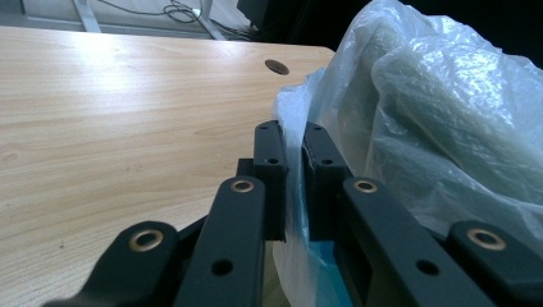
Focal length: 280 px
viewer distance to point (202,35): 186.4 centimetres
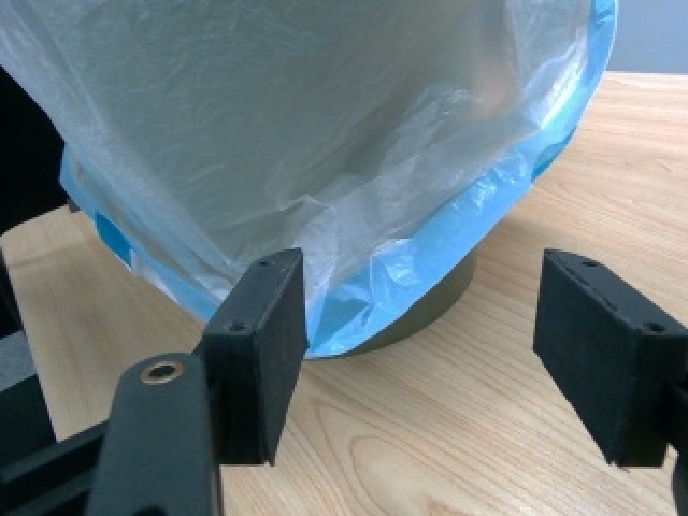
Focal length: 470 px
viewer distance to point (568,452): 16.6 centimetres
